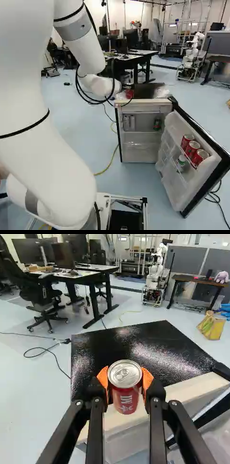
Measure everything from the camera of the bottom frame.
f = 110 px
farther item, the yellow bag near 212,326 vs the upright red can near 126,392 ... yellow bag
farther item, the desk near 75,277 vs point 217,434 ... desk near 75,277
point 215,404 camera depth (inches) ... 14
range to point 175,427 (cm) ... 11
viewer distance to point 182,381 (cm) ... 30
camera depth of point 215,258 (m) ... 2.22
